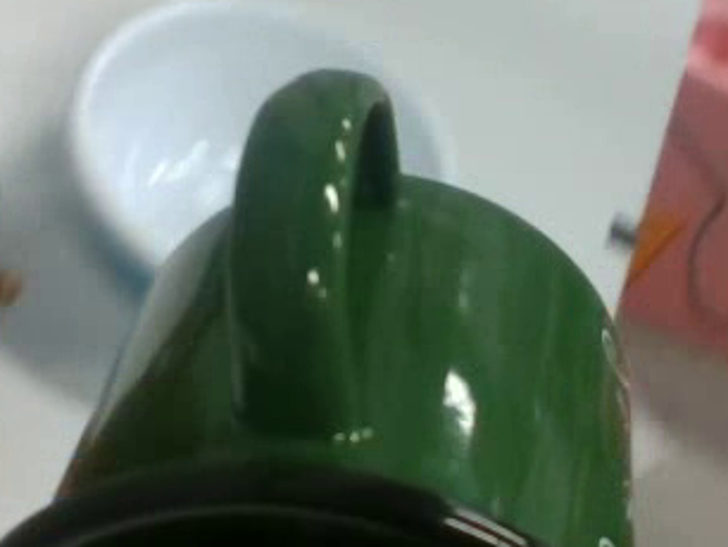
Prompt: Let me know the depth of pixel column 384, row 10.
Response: 0.682 metres

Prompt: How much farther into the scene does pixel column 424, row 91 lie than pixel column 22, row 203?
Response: 0.098 metres

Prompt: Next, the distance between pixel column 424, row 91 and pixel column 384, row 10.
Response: 0.048 metres

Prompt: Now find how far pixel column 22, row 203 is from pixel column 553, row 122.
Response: 0.251 metres

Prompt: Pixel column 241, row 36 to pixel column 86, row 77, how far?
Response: 0.068 metres

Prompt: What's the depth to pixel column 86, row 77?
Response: 0.527 metres

